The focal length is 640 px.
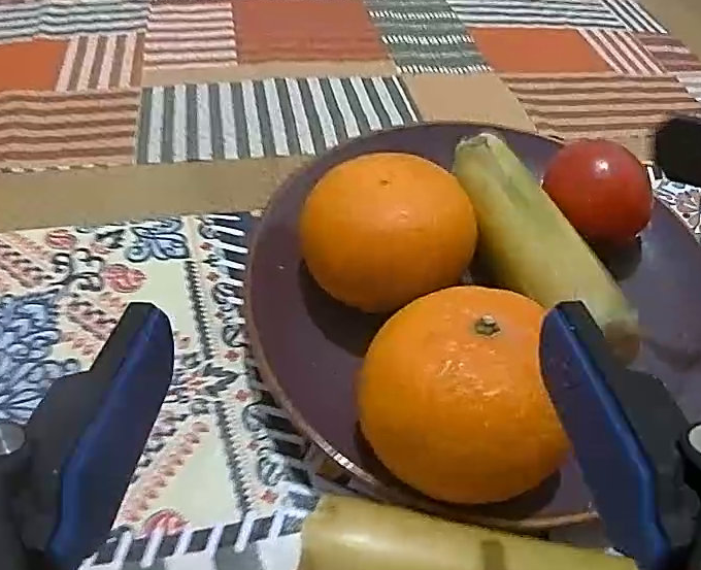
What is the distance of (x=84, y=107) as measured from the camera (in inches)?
23.83

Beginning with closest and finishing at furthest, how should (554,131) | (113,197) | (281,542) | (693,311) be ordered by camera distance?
(281,542) < (693,311) < (113,197) < (554,131)

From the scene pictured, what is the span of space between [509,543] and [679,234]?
0.17 meters

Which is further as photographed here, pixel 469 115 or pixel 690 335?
pixel 469 115

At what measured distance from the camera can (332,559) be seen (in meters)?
0.16

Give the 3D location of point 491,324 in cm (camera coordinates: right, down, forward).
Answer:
(3.9, 1.2, 17.3)

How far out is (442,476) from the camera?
166 millimetres

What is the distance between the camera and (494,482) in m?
0.17

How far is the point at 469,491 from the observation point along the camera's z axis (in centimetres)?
16.8

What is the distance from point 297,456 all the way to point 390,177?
0.336 ft

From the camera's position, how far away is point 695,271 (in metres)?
0.25

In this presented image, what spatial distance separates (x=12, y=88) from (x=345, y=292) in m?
0.59

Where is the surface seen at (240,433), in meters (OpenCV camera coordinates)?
(-0.038, 0.053, 0.217)

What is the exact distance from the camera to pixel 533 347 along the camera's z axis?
17.0cm

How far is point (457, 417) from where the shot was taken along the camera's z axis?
16.1 cm

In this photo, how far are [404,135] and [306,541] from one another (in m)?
0.19

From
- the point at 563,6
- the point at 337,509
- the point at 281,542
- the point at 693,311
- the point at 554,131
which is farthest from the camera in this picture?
the point at 563,6

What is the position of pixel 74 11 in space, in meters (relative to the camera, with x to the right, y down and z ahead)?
(-0.371, -0.345, 0.725)

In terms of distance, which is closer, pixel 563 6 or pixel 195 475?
pixel 195 475

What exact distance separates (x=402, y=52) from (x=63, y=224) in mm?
447

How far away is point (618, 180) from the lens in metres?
0.24

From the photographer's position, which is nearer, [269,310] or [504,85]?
[269,310]

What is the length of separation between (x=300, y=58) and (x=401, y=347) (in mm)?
597
